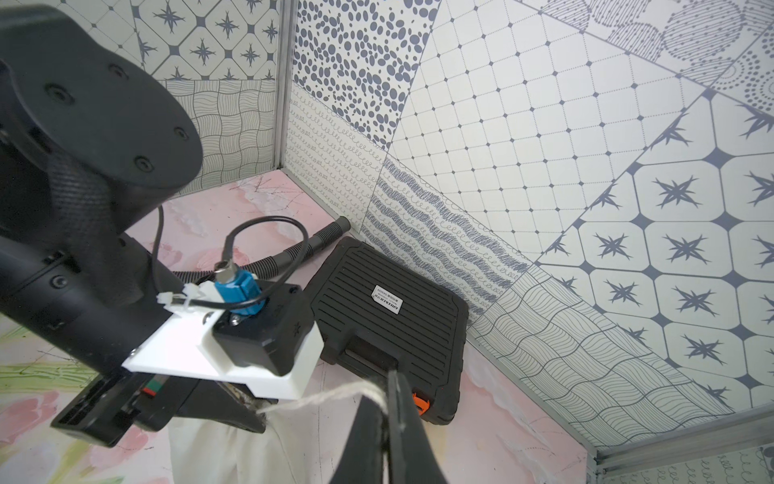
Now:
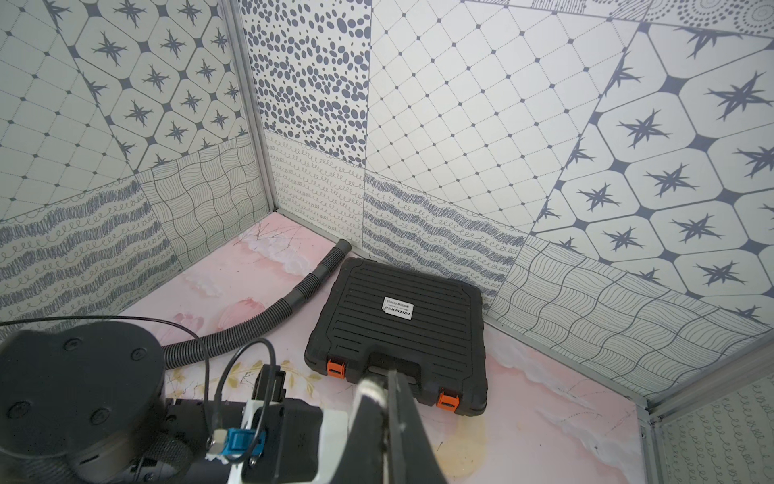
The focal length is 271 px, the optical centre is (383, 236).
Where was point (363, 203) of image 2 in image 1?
[375, 186]
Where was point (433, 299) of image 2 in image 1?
[423, 300]
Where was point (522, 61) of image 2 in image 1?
[580, 92]
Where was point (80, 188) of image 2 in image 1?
hidden
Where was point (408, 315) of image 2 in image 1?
[395, 309]
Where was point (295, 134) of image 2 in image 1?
[324, 97]
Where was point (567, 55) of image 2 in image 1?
[626, 99]
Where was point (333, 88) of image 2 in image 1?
[378, 61]
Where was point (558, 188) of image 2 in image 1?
[576, 226]
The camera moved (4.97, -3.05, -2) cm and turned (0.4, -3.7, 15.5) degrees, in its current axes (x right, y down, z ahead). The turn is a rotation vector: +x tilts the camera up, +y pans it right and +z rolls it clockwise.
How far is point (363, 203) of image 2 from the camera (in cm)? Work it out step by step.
Same point in image 1: (375, 186)
Lens distortion: small
With the camera's turn undone = (375, 186) rotated by (-0.4, 3.7, -15.5) degrees = (380, 190)
Shift in x = 380 - 363 = 17 px
Pixels from centre = 380 - 383 = -3 px
Depth = (focal length * move right - pixels from centre * move ahead) / shift = (271 * 4.97 - (-3) * (-2)) / 17 = (1346.87 - 6) / 17 = 1340.87 / 17 = 78.9 cm
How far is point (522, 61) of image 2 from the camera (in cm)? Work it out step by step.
Same point in image 1: (580, 92)
Lens distortion: small, but non-square pixels can throw off triangulation
Depth ≈ 43.2 cm
